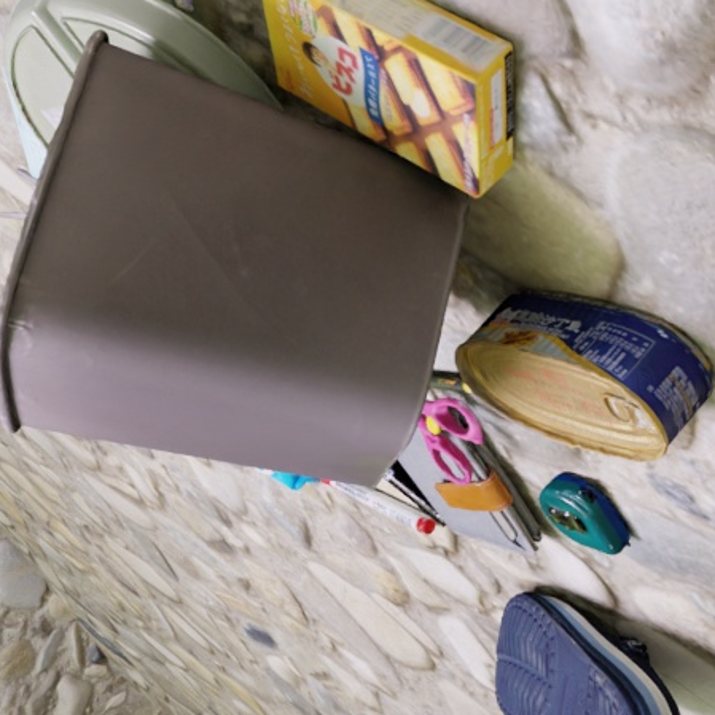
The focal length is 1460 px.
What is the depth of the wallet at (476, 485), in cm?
105.5
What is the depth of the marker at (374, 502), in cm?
125.1
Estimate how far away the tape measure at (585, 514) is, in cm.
95.5
